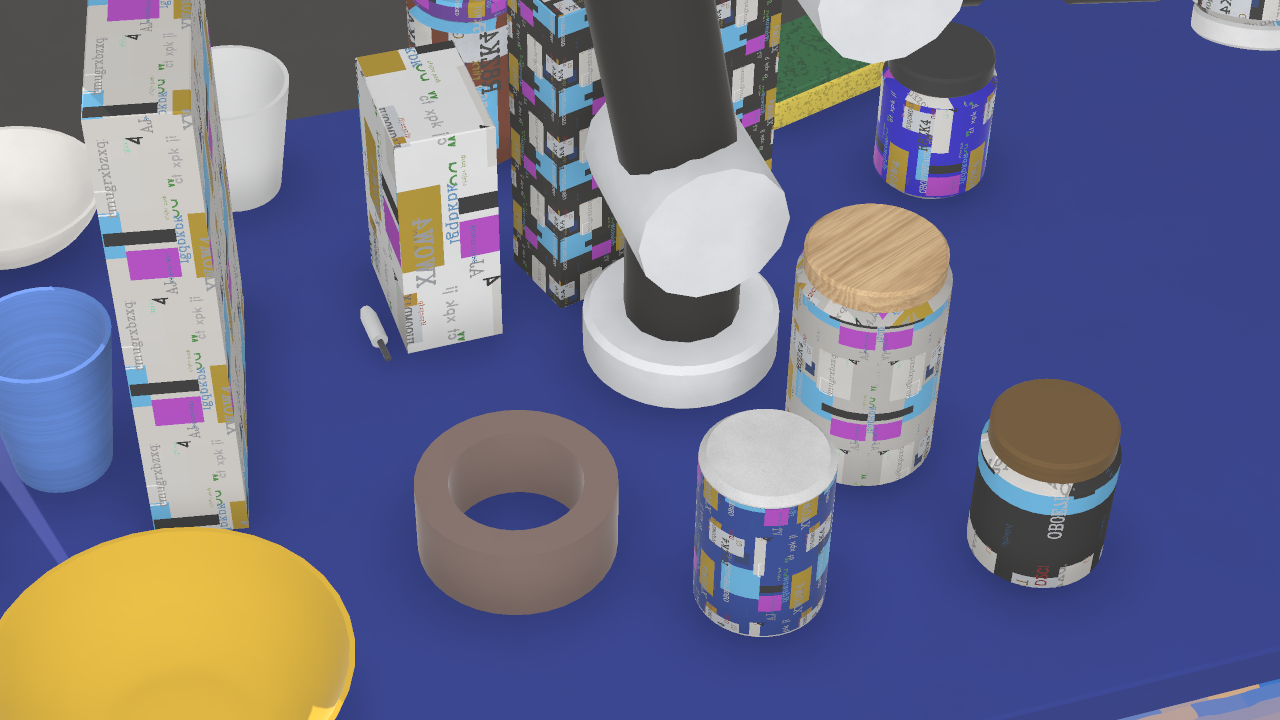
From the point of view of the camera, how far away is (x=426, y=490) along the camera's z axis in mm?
1324

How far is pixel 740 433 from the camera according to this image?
1.273 metres

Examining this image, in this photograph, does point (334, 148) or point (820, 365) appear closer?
point (820, 365)

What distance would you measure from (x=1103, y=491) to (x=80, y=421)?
1.873 feet

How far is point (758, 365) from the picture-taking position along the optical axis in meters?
1.446

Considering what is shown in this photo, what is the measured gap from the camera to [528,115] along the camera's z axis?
1.443 meters

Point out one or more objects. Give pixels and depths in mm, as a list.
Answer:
- jar (937, 115): 1544 mm

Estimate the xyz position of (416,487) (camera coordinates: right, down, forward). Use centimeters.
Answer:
(-12.4, 7.1, 132.6)

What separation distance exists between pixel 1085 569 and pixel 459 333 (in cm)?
41.1

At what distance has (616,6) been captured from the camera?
4.154ft

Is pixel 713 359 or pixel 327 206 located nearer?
pixel 713 359

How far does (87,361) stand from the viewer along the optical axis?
1324 millimetres

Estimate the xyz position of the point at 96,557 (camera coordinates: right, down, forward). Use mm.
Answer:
(-290, 106, 1276)

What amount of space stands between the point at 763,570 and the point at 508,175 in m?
0.442

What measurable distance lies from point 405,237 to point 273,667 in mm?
280

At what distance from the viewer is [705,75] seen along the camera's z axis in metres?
1.310

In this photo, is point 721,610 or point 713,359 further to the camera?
point 713,359

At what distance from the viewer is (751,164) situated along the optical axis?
135.0 centimetres
